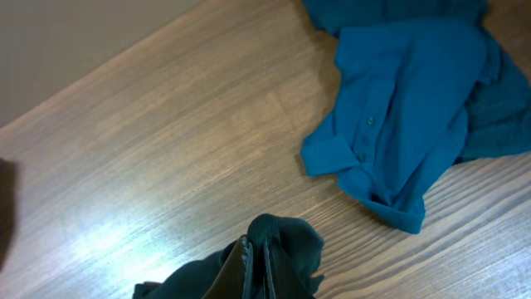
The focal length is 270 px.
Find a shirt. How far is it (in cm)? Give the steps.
Position in the image: (386, 141)
Endpoints: (355, 197), (432, 18)
Size in pixels = sqrt((432 - 355)^2 + (197 - 18)^2) = 195 px
Real size: about 28.7 cm
Depth = focal length * real size / size in pixels = 270 * 28.7 / 195 = 39.7 cm
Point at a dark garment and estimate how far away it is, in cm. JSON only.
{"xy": [499, 103], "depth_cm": 40.1}
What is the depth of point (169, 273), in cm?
45.0
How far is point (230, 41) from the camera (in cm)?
55.9
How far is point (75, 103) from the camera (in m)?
0.595
